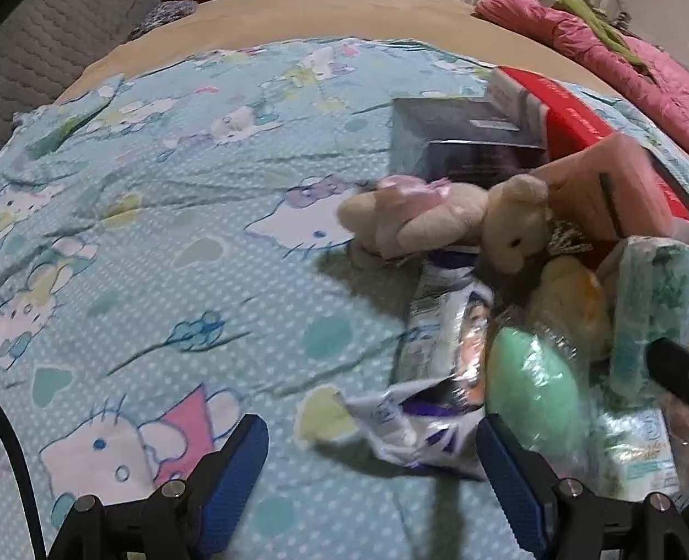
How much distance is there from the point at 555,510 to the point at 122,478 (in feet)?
0.54

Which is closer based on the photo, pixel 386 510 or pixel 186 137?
pixel 386 510

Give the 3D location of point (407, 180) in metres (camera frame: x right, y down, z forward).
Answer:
(0.027, -0.045, 0.147)

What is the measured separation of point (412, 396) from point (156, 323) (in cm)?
13.0

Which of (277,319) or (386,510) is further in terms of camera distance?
(277,319)

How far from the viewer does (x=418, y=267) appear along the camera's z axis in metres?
0.18

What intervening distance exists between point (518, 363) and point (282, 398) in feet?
0.32

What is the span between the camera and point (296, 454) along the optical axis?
0.12 m

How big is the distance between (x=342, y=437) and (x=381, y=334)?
0.05 m

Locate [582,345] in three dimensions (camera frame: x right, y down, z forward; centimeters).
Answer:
(10.9, 2.6, 12.5)

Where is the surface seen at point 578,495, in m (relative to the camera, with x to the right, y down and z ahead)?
(0.057, 0.051, 0.055)

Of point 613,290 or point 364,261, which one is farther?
point 364,261

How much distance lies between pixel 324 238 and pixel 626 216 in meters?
0.15

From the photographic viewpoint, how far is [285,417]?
5.18 inches

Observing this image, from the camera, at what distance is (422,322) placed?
140 mm

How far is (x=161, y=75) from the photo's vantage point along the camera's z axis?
0.38 m

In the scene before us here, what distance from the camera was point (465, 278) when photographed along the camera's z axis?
0.14m

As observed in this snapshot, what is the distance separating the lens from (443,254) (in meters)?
0.15

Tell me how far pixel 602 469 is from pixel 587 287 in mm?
84

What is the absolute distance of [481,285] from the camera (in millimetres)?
142

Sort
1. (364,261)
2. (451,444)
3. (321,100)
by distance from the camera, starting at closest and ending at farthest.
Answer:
(451,444), (364,261), (321,100)

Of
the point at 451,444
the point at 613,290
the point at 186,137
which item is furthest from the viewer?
the point at 186,137

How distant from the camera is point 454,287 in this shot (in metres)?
0.14
